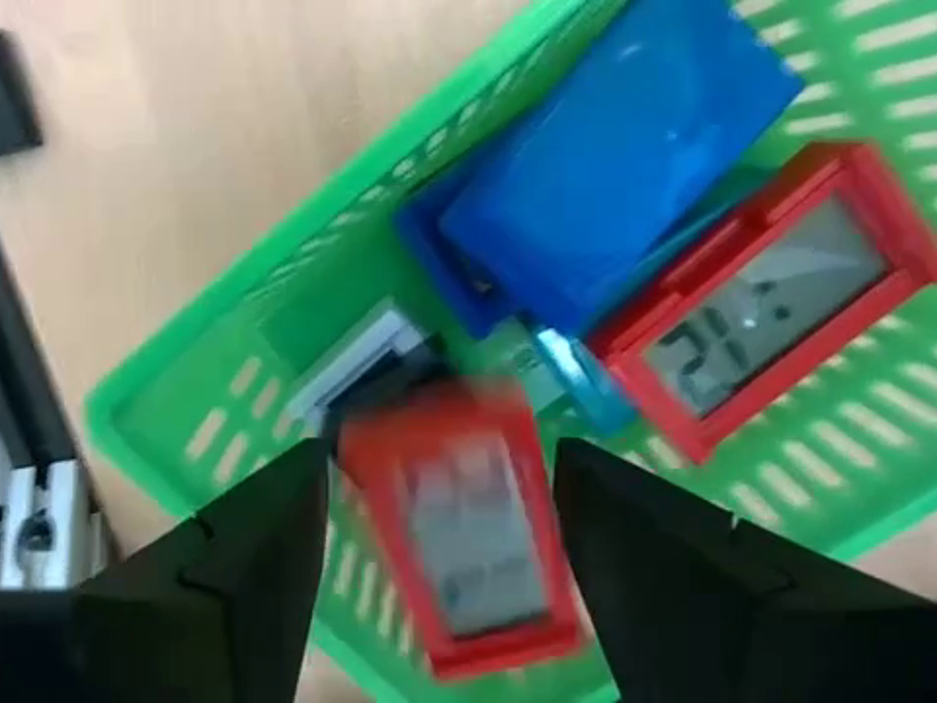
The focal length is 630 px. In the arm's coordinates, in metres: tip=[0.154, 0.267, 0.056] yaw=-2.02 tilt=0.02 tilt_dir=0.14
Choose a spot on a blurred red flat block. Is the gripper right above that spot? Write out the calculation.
Blurred red flat block: pixel (465, 528)
Spot straight below the gripper: (440, 462)
Error right in the image ~ 0.004 m
Error up in the image ~ -0.009 m
Image right, in the arm's axes = (cos(yaw), sin(yaw)) = (cos(-2.02), sin(-2.02)) = (-0.434, -0.901)
Image up, in the arm's axes = (-sin(yaw), cos(yaw)) = (0.901, -0.434)
Move = error right * image right + error up * image up = 0.004 * (-0.434, -0.901) + (-0.009) * (0.901, -0.434) = (-0.010, 0.000) m
Goal = tip + move = (0.154, 0.267) + (-0.010, 0.000) = (0.144, 0.267) m
Distance to move = sqrt((-0.010)**2 + 0.000**2) = 0.010 m
Lined up (within 0.02 m)? 0.010 < 0.02, so yes
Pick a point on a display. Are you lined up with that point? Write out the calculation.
Display: pixel (758, 303)
Spot straight below the gripper: (440, 462)
Error right in the image ~ 0.066 m
Error up in the image ~ 0.022 m
Image right, in the arm's axes = (cos(yaw), sin(yaw)) = (cos(-2.02), sin(-2.02)) = (-0.434, -0.901)
Image up, in the arm's axes = (-sin(yaw), cos(yaw)) = (0.901, -0.434)
Move = error right * image right + error up * image up = 0.066 * (-0.434, -0.901) + 0.022 * (0.901, -0.434) = (-0.009, -0.069) m
Goal = tip + move = (0.154, 0.267) + (-0.009, -0.069) = (0.145, 0.198) m
Distance to move = sqrt((-0.009)**2 + (-0.069)**2) = 0.070 m
Lined up (within 0.02 m)? 0.070 >= 0.02, so no
